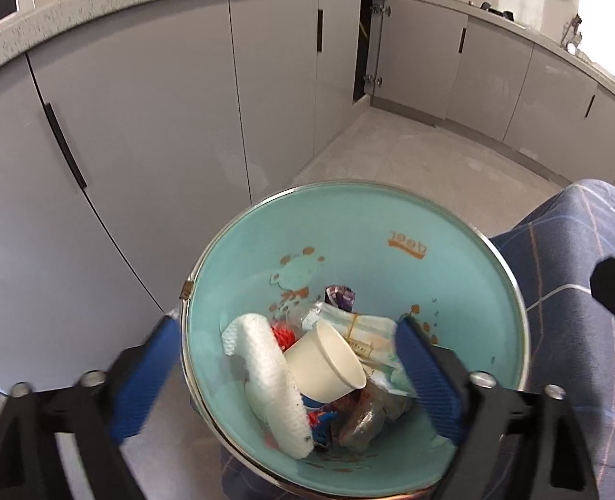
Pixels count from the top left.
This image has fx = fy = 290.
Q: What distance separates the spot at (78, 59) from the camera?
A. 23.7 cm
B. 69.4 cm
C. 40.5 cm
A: A
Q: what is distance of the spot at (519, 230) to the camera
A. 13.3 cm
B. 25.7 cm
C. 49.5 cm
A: B
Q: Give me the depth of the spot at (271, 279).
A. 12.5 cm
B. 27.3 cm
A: B
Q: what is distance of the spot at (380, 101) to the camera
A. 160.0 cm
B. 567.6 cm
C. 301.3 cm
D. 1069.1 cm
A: A
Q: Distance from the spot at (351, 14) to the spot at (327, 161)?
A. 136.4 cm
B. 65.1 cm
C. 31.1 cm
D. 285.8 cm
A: B
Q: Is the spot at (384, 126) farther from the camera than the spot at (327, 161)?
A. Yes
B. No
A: A
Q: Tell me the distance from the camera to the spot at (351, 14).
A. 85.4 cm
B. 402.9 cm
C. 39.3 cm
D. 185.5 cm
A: A
